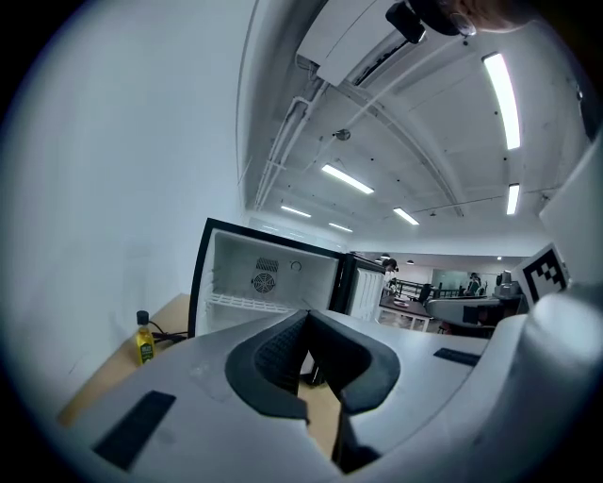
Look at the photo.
Q: Is the point at (262, 213) nearer than 7 metres to the camera or not?
A: yes
Q: Relative to the camera, is the point at (398, 156) nearer than the point at (412, 200)?
A: yes
Q: Depth check: which is nearer the camera, the point at (225, 336) or the point at (224, 143)?
A: point at (225, 336)
Q: how far is the point at (236, 158) from the point at (398, 156) in real life
(in m) Number only.
A: 2.77
Q: what depth is the point at (236, 158) at
(in m) Number only.
A: 1.29
Q: need distance the point at (224, 143) to the point at (184, 276)
(in m) Number only.
A: 0.97
Q: Compute the norm of the vector from the point at (262, 213) to the point at (225, 336). (in m) Number only.
A: 4.75
Q: Tell me the distance between the camera and the point at (184, 276). (in m) Number only.
A: 0.77
